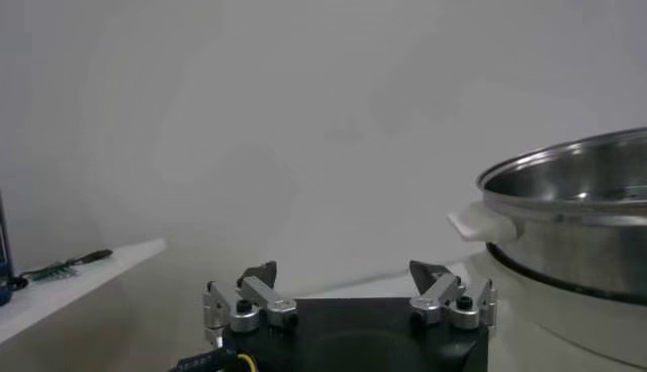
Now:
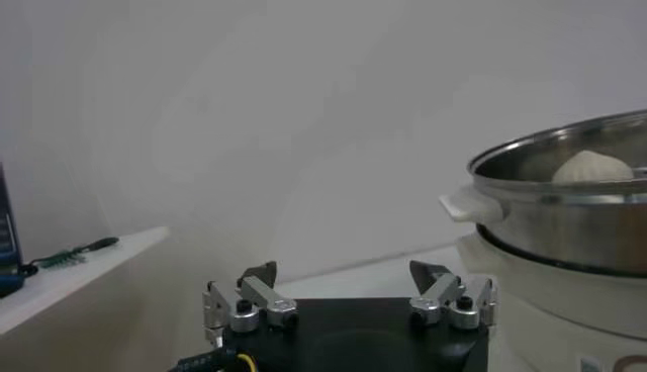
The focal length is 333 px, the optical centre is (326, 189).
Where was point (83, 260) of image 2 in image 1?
[75, 273]
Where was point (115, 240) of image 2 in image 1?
[109, 252]
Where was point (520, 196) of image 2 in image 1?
[535, 215]
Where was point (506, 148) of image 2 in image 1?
[519, 161]
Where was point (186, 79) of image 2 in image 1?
[188, 88]
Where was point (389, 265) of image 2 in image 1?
[392, 281]
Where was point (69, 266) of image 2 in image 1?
[60, 279]
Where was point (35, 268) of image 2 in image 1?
[25, 281]
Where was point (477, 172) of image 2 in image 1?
[487, 187]
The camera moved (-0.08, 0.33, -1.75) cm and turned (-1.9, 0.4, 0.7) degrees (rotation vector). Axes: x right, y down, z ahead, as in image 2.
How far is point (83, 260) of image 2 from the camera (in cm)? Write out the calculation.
Match in image 1: (75, 273)
Lens distortion: small
Corrected for the turn = (75, 273) rotated by (1.9, -0.4, -0.7) degrees = (74, 265)
Shift in x = 74 - 83 = -9 px, too small to triangulate
Depth ~ 54.4 cm
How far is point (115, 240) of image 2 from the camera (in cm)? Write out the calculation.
Match in image 1: (109, 252)
Lens distortion: small
Corrected for the turn = (109, 252) rotated by (1.9, -0.4, -0.7) degrees = (108, 244)
Shift in x = 108 - 115 = -7 px, too small to triangulate
Depth ~ 61.3 cm
